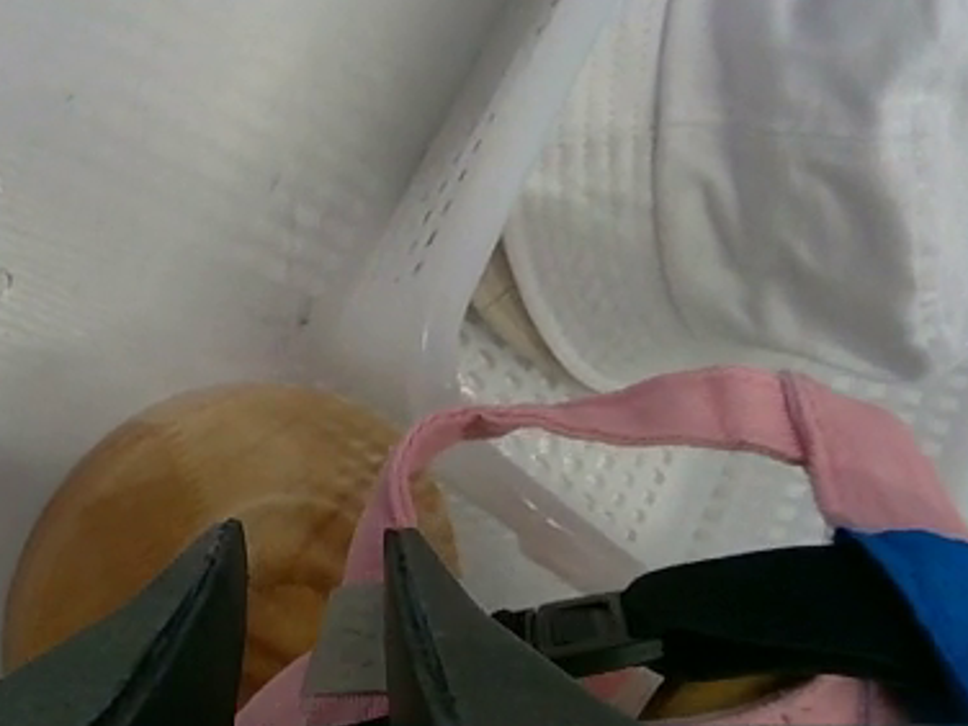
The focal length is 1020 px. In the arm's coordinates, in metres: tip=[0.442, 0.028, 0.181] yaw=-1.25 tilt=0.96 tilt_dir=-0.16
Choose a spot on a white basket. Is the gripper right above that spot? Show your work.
White basket: pixel (590, 529)
Going straight down, the gripper lands at: (16, 448)
Offset right in the image: about 0.126 m
Offset up in the image: about -0.019 m
Image right, in the arm's axes = (cos(yaw), sin(yaw)) = (cos(-1.25), sin(-1.25)) = (0.315, -0.949)
Image up, in the arm's axes = (-sin(yaw), cos(yaw)) = (0.949, 0.315)
Move = offset right * image right + offset up * image up = 0.126 * (0.315, -0.949) + (-0.019) * (0.949, 0.315) = (0.022, -0.126) m
Target = tip + move = (0.442, 0.028) + (0.022, -0.126) = (0.464, -0.098) m
Length of the move = sqrt(0.022^2 + (-0.126)^2) = 0.128 m
Lined up (within 0.02 m)? 0.128 >= 0.02, so no
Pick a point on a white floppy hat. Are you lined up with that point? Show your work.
White floppy hat: pixel (853, 119)
Going straight down, the gripper lands at: (16, 448)
Offset right in the image: about 0.175 m
Offset up in the image: about 0.089 m
Image right, in the arm's axes = (cos(yaw), sin(yaw)) = (cos(-1.25), sin(-1.25)) = (0.315, -0.949)
Image up, in the arm's axes = (-sin(yaw), cos(yaw)) = (0.949, 0.315)
Move = offset right * image right + offset up * image up = 0.175 * (0.315, -0.949) + 0.089 * (0.949, 0.315) = (0.140, -0.138) m
Target = tip + move = (0.442, 0.028) + (0.140, -0.138) = (0.582, -0.110) m
Length of the move = sqrt(0.140^2 + (-0.138)^2) = 0.197 m
Lined up (within 0.02 m)? 0.197 >= 0.02, so no
